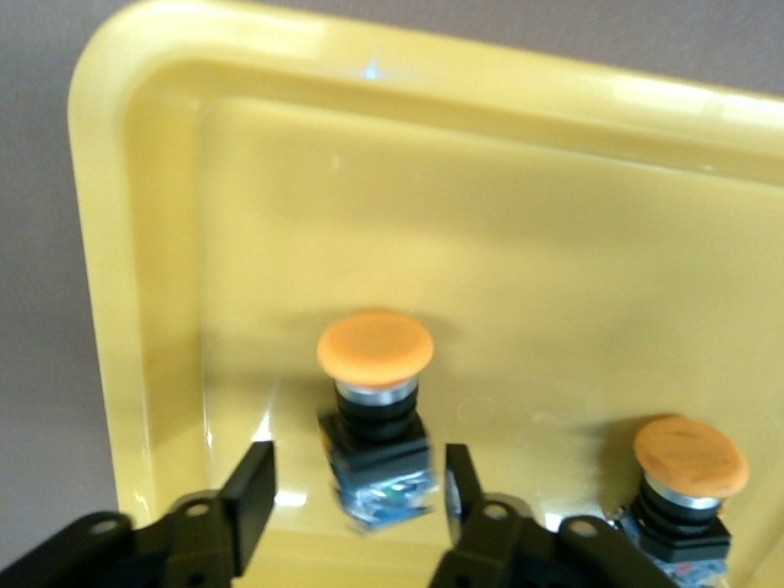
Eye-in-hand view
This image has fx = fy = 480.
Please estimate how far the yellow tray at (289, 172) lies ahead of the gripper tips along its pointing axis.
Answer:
0.8 cm
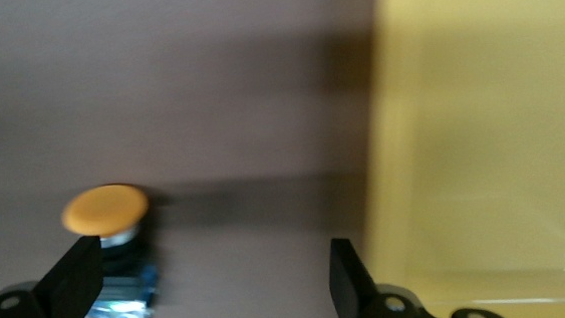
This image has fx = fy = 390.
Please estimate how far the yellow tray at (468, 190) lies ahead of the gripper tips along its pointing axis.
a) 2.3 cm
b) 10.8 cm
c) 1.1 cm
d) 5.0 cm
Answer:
d
